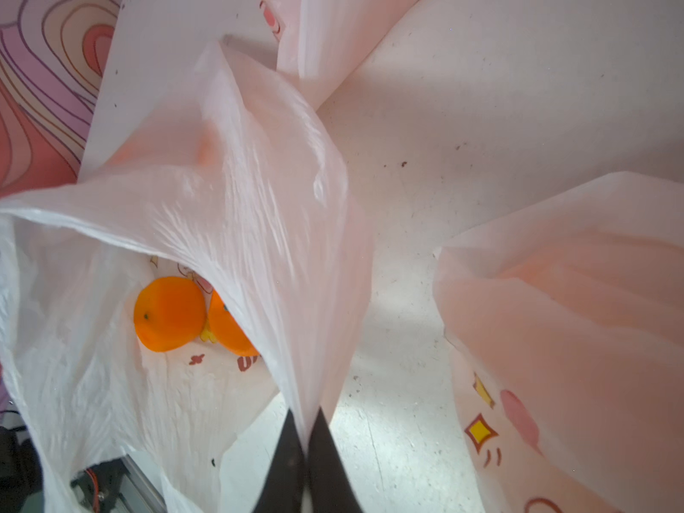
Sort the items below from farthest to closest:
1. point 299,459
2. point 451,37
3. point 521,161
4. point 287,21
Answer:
point 451,37, point 521,161, point 287,21, point 299,459

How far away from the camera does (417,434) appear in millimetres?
214

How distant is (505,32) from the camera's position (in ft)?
0.74

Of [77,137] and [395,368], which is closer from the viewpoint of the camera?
[395,368]

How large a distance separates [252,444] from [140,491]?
189mm

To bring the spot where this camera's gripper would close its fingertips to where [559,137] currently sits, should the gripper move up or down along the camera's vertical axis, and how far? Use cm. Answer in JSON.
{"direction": "up", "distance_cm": 12.2}

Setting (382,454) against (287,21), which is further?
(382,454)

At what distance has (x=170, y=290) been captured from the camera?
0.915ft

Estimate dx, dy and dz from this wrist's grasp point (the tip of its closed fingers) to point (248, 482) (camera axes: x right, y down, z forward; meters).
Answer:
(-0.078, 0.150, 0.170)

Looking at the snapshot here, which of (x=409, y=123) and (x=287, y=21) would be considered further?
(x=409, y=123)

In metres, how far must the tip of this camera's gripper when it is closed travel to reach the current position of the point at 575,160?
0.22

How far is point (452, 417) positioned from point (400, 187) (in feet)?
0.53

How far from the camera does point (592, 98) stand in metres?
0.20

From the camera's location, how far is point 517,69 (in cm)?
22.0

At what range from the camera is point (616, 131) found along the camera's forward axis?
0.20 m

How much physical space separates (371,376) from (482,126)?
193 millimetres

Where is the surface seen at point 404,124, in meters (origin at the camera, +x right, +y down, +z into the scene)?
(0.050, -0.101, 0.246)

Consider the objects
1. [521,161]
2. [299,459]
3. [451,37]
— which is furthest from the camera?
[451,37]

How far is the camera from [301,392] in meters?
0.09

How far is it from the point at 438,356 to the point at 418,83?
0.657 feet

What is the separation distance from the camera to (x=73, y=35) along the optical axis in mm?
467

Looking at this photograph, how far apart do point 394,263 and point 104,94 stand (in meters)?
0.59

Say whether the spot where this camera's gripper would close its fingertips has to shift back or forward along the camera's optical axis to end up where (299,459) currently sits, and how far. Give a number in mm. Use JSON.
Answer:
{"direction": "back", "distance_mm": 26}

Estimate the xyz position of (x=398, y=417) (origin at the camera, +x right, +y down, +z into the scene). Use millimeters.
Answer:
(40, 111, 220)

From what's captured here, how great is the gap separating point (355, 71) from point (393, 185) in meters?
0.11

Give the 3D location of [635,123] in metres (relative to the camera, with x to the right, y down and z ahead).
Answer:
(0.169, -0.073, 0.193)

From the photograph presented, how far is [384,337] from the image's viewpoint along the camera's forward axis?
231 millimetres
